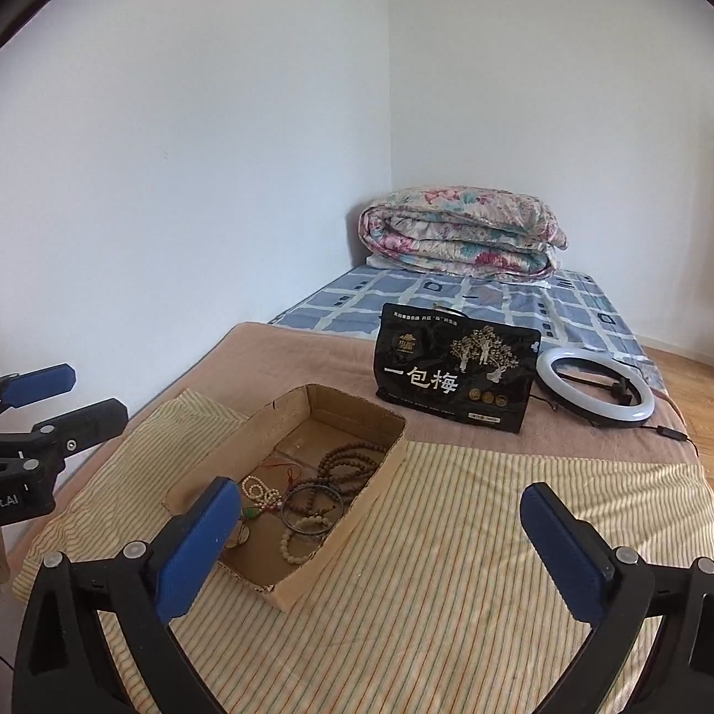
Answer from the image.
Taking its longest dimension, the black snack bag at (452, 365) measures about 0.23 m.
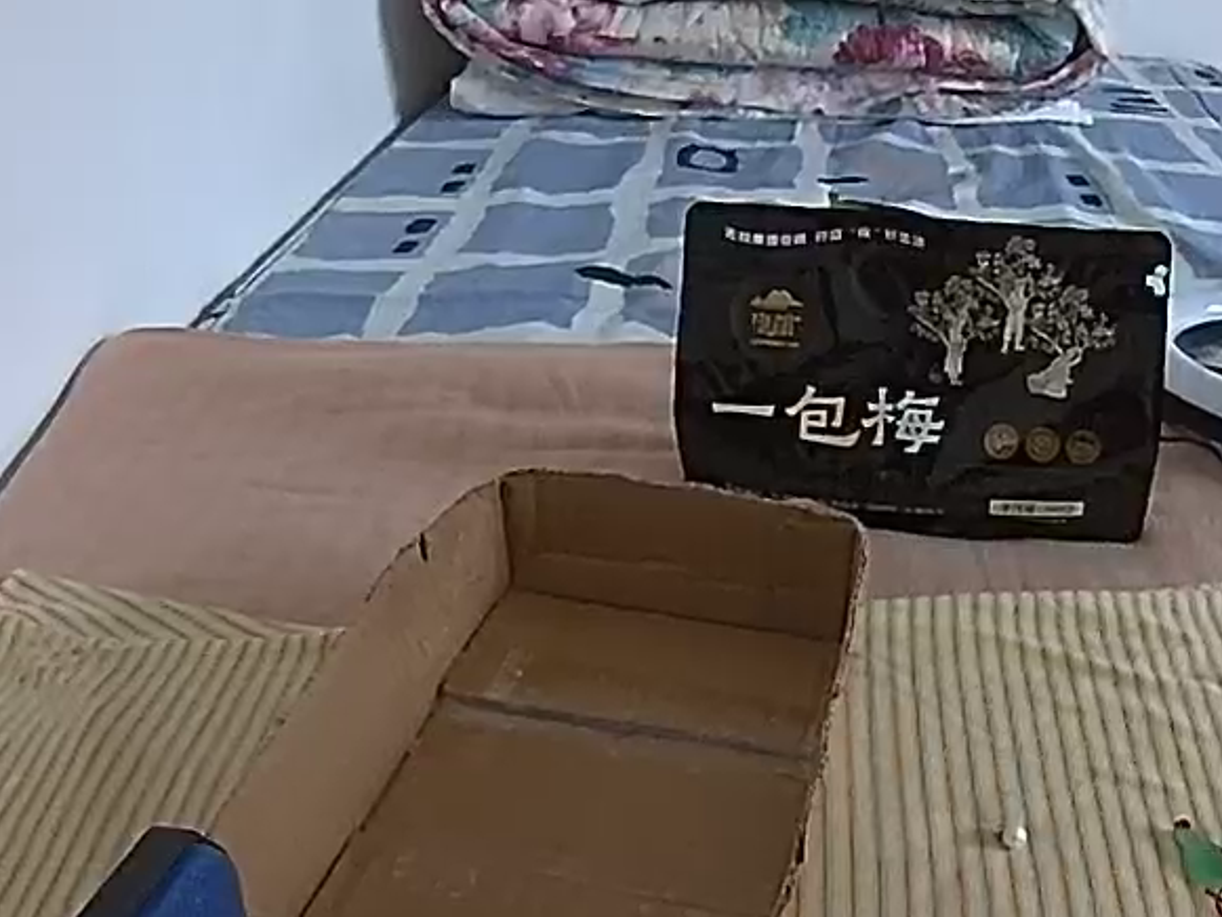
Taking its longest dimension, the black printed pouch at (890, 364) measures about 0.23 m.
